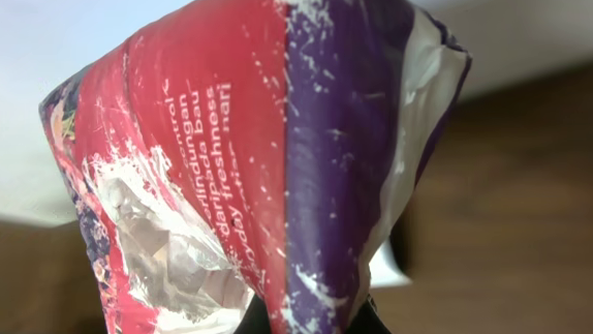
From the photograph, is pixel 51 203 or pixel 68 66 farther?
pixel 51 203

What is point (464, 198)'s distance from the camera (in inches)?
11.60

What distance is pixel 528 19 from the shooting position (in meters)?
0.23

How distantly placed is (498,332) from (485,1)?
0.783 feet

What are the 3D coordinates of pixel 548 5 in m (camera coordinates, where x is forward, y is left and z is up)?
(0.222, -0.171, 0.109)

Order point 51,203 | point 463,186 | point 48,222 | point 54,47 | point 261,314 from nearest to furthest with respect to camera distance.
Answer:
point 261,314 → point 54,47 → point 463,186 → point 51,203 → point 48,222

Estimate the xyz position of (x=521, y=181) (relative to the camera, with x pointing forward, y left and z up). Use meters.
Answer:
(0.273, -0.186, -0.012)

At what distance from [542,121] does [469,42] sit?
97 millimetres

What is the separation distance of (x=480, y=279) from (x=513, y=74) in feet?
0.59

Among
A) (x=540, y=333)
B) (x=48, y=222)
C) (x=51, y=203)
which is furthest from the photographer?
(x=48, y=222)

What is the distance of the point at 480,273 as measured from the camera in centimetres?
27.0

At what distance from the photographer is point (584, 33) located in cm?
24.9

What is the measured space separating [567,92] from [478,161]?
88 mm

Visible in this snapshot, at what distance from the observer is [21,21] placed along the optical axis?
238 millimetres

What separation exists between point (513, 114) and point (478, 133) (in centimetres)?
3.2

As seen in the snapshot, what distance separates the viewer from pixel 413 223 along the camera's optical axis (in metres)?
0.31

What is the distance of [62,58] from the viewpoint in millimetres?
267

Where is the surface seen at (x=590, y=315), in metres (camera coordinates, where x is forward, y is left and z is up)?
(0.226, -0.200, -0.101)

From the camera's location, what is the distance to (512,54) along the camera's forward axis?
267mm

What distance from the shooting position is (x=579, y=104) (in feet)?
0.87

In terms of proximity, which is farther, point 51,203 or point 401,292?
point 51,203

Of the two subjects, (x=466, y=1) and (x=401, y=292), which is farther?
(x=401, y=292)

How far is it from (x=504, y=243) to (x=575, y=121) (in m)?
0.11
